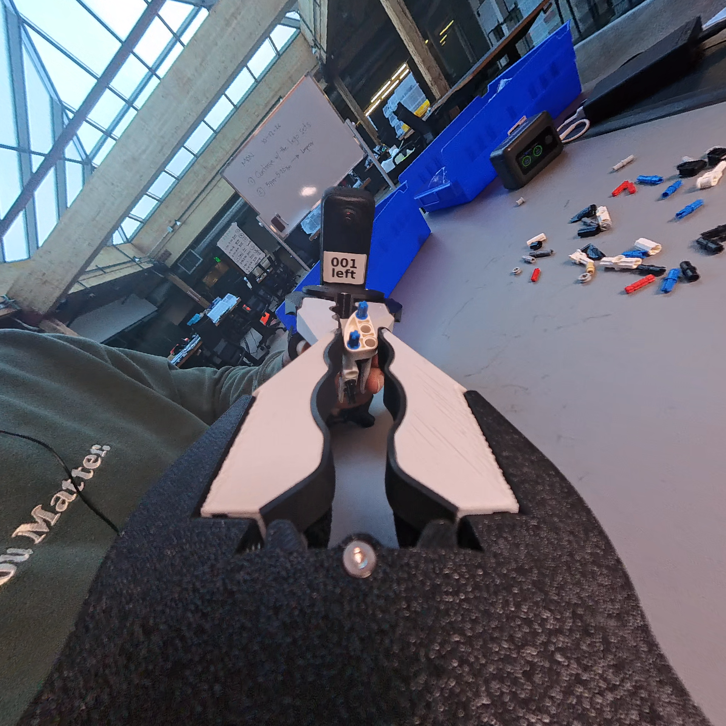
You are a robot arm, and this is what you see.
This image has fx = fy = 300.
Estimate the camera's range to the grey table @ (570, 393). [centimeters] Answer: 19 cm
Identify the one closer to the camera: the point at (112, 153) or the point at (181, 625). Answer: the point at (181, 625)
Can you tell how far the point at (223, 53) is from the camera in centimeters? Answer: 400 cm
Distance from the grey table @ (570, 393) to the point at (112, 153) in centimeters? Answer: 601 cm
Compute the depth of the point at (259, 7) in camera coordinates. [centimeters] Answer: 392 cm
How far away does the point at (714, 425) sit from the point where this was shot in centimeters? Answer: 13 cm
